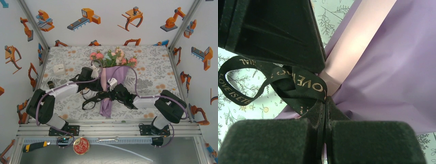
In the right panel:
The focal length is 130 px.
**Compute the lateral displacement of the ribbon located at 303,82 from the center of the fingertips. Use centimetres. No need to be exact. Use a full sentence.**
Laterally, the ribbon located at 303,82 lies away from the gripper tips by 2 centimetres to the left.

